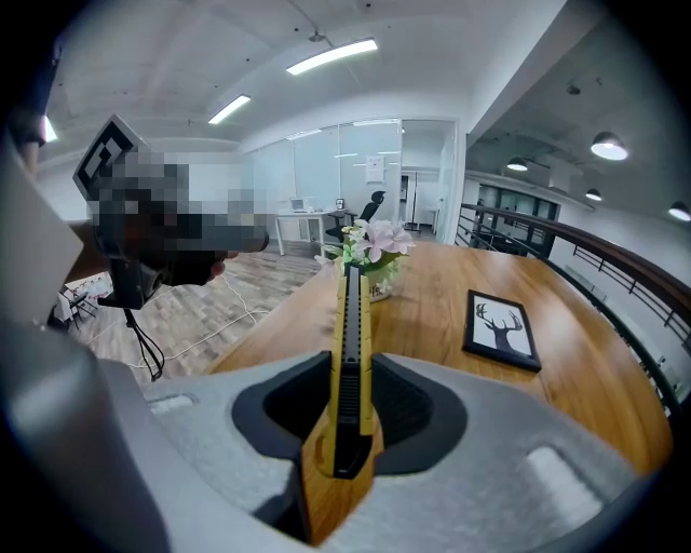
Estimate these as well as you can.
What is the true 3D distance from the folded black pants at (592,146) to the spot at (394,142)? I'd need a view that shows the folded black pants, and this one doesn't.
From this vantage point, how far off is the utility knife at (350,313)? 0.12 meters
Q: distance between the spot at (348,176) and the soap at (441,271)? I can't tell, because I don't see any soap.
